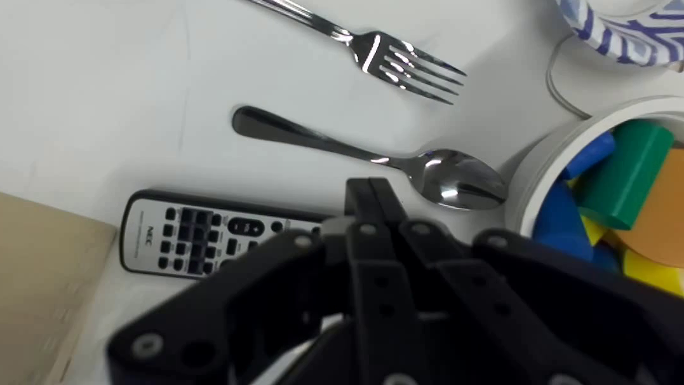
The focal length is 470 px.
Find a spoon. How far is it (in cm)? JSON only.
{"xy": [309, 138], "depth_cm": 27.8}
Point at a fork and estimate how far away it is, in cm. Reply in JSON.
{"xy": [277, 2], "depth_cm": 25.5}
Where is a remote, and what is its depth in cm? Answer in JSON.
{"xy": [169, 239], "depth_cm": 26.1}
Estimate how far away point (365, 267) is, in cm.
10.3
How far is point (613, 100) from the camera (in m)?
0.297
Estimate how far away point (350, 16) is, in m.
0.262
